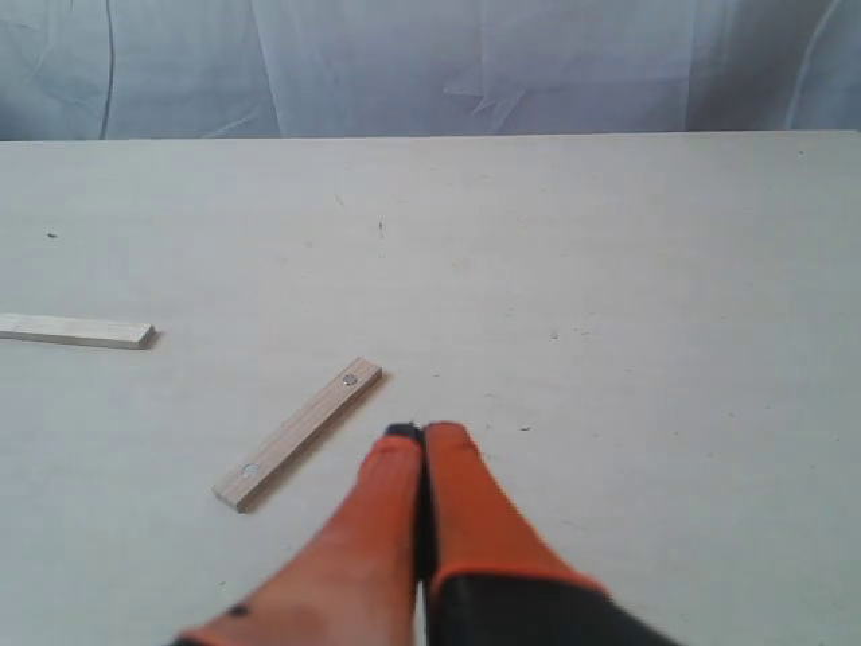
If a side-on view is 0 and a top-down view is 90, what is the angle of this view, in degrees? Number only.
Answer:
37
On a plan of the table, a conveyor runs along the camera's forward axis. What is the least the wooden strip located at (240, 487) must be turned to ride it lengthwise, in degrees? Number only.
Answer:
36
